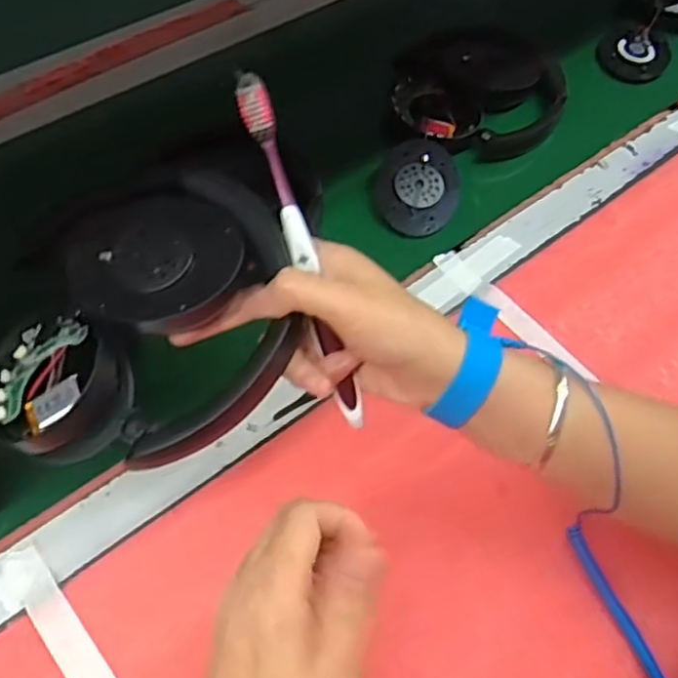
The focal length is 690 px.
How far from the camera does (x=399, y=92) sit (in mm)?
605

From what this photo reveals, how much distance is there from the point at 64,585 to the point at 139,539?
0.151 feet

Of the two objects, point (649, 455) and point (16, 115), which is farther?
point (16, 115)

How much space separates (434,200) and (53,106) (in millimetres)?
337

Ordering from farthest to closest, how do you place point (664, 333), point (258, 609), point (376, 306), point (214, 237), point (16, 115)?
point (16, 115)
point (664, 333)
point (214, 237)
point (376, 306)
point (258, 609)

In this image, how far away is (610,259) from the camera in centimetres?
53.8

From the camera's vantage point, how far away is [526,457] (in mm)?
354

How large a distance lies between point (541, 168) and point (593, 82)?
0.101 m

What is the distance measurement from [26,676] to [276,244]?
26.4 cm

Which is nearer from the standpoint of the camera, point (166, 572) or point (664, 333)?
point (166, 572)

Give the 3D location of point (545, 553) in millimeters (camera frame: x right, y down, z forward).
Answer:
(123, 128, 414)

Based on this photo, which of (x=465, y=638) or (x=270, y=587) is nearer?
(x=270, y=587)

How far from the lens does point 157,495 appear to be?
17.22 inches

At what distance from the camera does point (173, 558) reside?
0.417 m

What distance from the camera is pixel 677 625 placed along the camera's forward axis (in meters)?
0.400

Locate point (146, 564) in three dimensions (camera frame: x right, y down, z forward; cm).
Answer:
(-11.3, 13.2, 41.4)

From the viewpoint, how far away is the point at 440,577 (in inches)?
16.04

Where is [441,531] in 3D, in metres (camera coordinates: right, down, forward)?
(0.062, 0.115, 0.417)

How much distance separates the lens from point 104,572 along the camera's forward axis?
1.344ft

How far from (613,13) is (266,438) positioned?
22.49 inches

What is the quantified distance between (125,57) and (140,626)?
486mm

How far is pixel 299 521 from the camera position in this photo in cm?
29.3

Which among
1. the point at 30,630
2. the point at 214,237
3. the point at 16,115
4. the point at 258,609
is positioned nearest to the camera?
the point at 258,609
